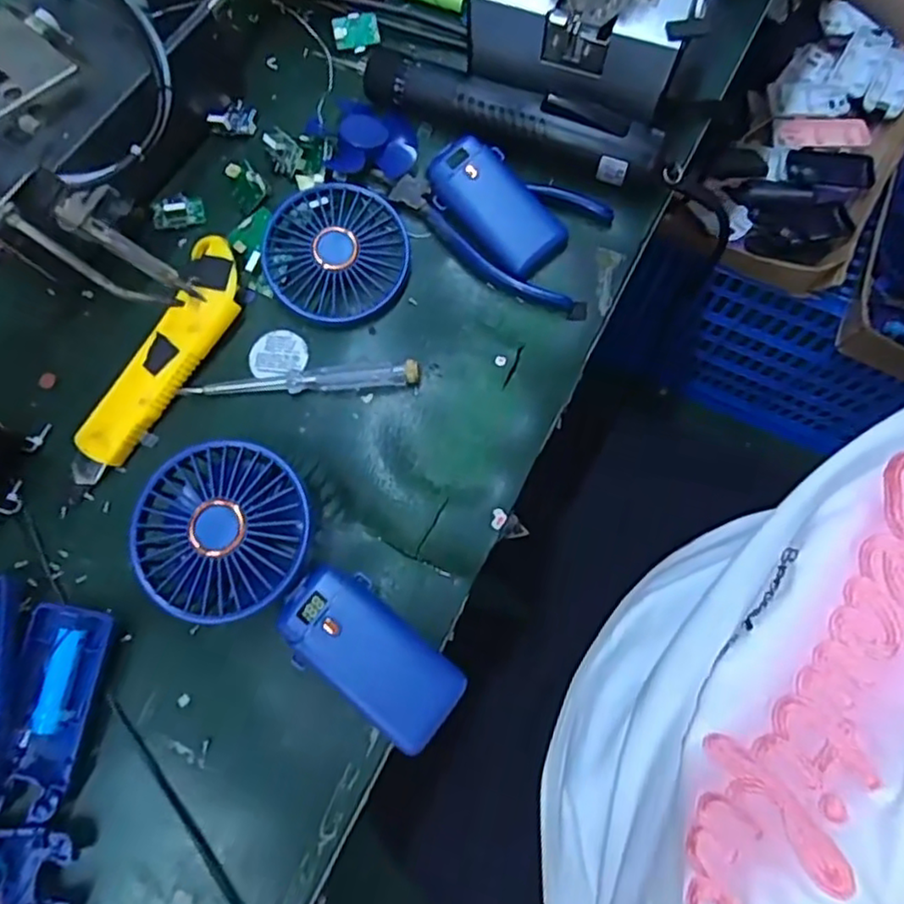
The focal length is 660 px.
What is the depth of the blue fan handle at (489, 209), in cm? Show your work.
Edges: (441, 151), (545, 266)
Real span across the view ≈ 9.6 cm
Span in pixels = √((545 - 441)² + (266 - 151)²) = 155 px
Distance = focal length × real span / span in pixels = 660 × 9.6 / 155 = 40.9 cm
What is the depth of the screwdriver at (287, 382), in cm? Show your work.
Edges: (181, 395), (421, 372)
Real span across the view ≈ 13.9 cm
Span in pixels = √((421 - 181)² + (395 - 372)²) = 241 px
Distance = focal length × real span / span in pixels = 660 × 13.9 / 241 = 38.1 cm
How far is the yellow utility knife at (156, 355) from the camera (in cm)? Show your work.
Edges: (231, 247), (81, 485)
Real span across the view ≈ 16.3 cm
Span in pixels = √((231 - 81)² + (485 - 247)²) = 281 px
Distance = focal length × real span / span in pixels = 660 × 16.3 / 281 = 38.3 cm
